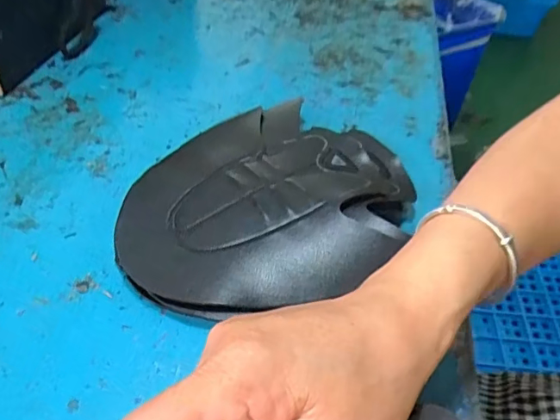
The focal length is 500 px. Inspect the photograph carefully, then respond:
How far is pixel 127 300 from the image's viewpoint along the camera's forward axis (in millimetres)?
300

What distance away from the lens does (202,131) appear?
429mm

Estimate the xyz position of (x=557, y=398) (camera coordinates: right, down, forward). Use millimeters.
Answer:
(196, 133, 353)

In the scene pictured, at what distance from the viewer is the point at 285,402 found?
0.168 m

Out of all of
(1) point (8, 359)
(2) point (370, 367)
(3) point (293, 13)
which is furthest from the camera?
(3) point (293, 13)

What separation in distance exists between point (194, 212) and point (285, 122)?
122 millimetres

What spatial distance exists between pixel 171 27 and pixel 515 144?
0.416 meters

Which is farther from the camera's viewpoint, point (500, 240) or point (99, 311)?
point (99, 311)

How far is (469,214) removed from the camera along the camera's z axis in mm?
242

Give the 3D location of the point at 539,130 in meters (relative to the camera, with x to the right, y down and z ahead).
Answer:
(0.145, -0.045, 0.279)

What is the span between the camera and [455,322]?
0.206 m

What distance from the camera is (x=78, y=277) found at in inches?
12.22

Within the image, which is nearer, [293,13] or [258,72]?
[258,72]

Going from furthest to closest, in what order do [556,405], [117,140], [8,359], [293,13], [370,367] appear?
1. [293,13]
2. [117,140]
3. [556,405]
4. [8,359]
5. [370,367]

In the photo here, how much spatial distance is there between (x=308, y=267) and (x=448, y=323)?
0.110 meters

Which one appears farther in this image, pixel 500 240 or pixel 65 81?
pixel 65 81

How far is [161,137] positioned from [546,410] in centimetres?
35.5

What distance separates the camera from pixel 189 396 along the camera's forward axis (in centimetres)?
16.4

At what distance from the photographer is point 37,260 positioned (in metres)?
0.322

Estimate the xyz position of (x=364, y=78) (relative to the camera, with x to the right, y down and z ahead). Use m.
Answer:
(0.084, -0.130, 0.493)

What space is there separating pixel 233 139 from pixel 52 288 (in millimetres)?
166

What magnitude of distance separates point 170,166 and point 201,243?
9.4 cm

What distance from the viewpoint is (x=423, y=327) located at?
0.645ft
